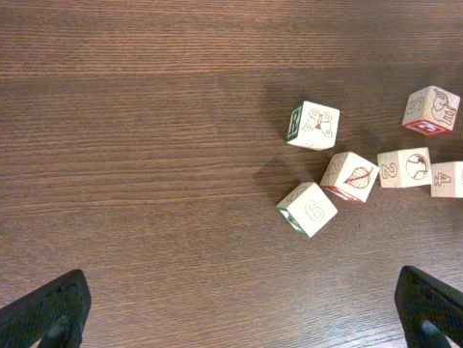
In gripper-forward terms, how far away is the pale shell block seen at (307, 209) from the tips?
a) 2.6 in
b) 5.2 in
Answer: b)
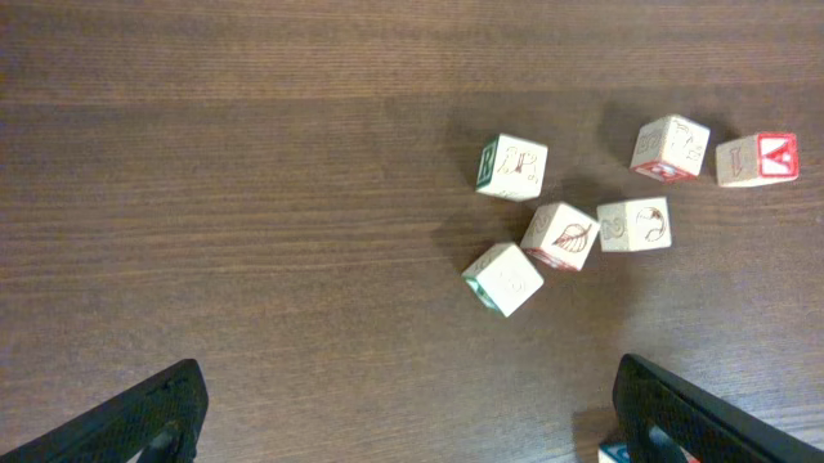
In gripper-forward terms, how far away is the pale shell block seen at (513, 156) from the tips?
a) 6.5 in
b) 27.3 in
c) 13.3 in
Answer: a)
